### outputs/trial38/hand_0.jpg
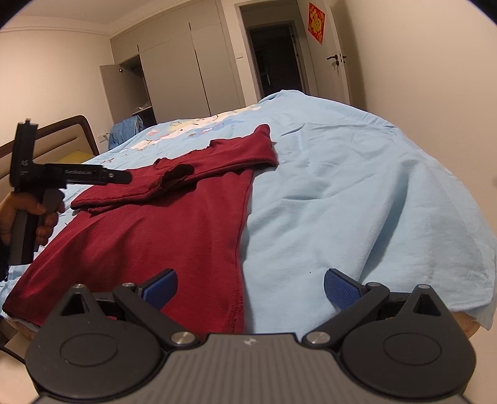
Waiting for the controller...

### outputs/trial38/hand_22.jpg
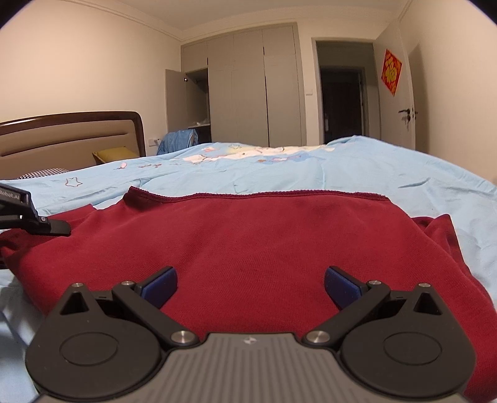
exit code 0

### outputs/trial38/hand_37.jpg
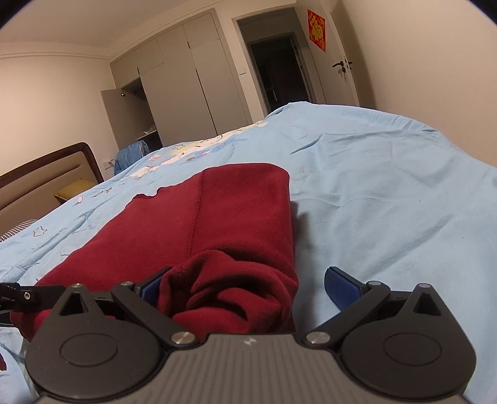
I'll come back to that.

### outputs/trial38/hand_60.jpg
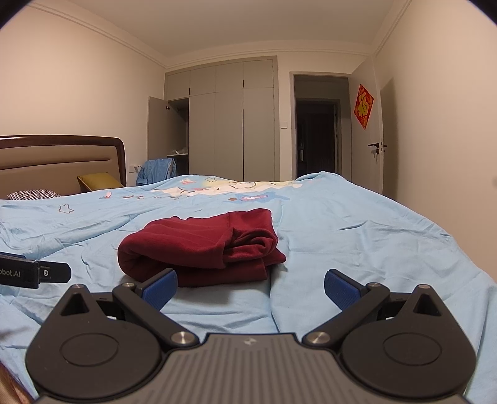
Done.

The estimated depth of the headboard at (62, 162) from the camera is 1.41 metres.
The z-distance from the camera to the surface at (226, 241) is 0.29 metres.
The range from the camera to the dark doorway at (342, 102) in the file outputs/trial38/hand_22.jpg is 3.78 metres.
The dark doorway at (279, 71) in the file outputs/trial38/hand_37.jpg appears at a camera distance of 3.74 metres.
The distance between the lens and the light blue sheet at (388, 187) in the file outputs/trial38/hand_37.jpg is 0.18 metres.
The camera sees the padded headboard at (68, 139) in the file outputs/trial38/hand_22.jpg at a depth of 1.32 metres.
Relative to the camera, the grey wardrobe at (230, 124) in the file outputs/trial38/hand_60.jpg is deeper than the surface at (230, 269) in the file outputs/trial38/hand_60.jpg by 2.70 metres.
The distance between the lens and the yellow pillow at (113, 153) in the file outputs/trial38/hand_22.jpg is 1.64 metres.
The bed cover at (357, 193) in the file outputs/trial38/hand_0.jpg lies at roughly 0.23 metres from the camera.
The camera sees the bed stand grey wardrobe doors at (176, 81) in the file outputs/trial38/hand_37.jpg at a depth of 2.57 metres.
